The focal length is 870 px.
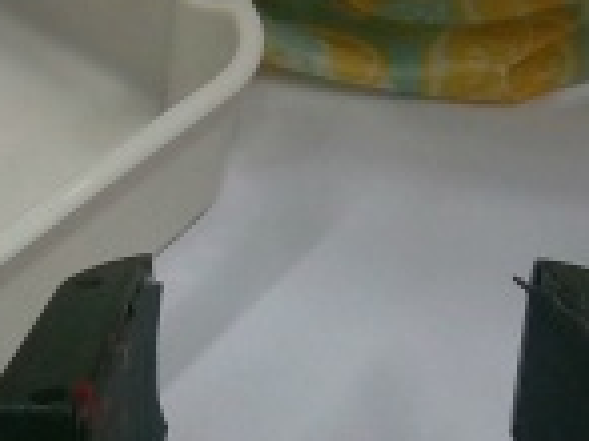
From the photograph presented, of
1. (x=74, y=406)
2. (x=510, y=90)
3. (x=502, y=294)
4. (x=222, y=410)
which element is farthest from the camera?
(x=510, y=90)

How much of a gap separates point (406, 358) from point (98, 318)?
0.092m

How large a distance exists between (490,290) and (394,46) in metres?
0.068

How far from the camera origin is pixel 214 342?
0.543 feet

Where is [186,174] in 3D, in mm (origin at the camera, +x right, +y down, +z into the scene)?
(-21, -9, 169)

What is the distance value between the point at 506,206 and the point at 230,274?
68 mm

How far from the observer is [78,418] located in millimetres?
71

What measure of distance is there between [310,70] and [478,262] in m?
0.064

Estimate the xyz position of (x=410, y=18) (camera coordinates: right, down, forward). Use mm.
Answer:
(27, -48, 215)

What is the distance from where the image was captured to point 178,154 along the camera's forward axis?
0.528ft

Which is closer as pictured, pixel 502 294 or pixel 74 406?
pixel 74 406

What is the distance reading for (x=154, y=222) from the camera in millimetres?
168

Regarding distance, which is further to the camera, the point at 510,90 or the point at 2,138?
the point at 510,90

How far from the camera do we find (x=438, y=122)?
0.719 ft

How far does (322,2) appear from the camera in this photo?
0.220m

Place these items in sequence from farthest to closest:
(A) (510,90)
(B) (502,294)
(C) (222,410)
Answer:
(A) (510,90) > (B) (502,294) > (C) (222,410)

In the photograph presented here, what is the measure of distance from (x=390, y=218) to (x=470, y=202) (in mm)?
20

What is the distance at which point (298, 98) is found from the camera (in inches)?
8.60

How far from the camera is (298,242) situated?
0.186 m

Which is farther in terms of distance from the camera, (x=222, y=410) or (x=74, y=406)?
(x=222, y=410)

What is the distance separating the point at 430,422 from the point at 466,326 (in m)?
0.025

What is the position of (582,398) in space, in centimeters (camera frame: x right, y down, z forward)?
(2.9, 1.8, 8.8)

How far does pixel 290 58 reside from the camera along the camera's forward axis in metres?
0.214
